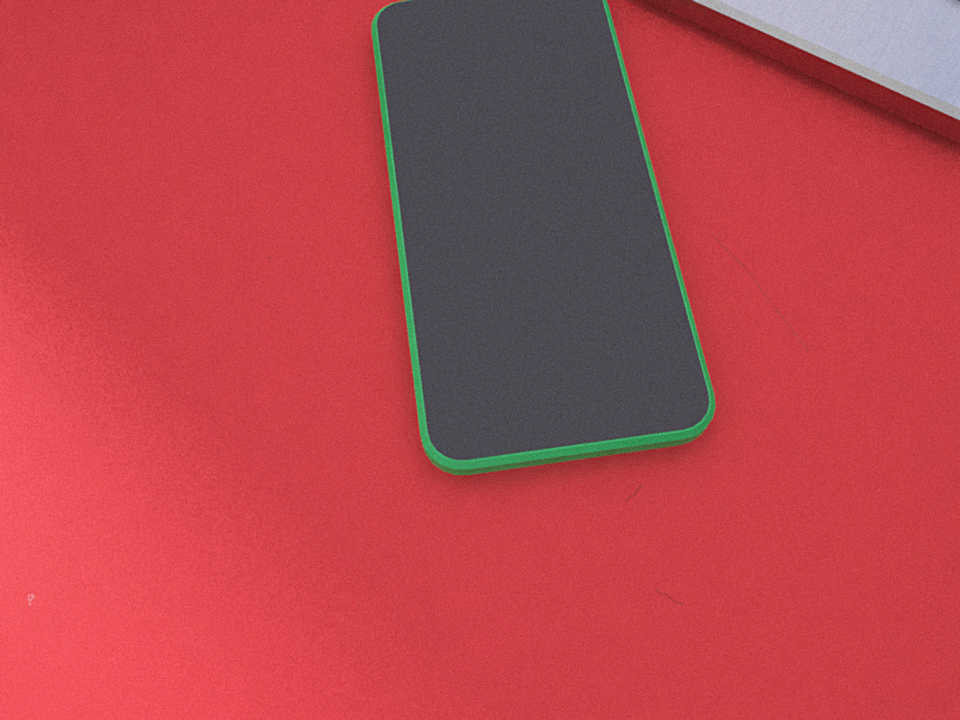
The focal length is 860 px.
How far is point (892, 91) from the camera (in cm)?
25.6
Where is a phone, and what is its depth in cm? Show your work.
Pixel: (531, 238)
Opposite edges: (397, 242), (663, 207)
Apparent span = sqrt((663 - 397)**2 + (242 - 207)**2) = 268 px
Physical span ~ 7.6 cm
Depth = focal length * physical span / apparent span = 860 * 7.6 / 268 = 24.4 cm
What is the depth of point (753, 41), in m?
0.270
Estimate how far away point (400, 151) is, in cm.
25.3
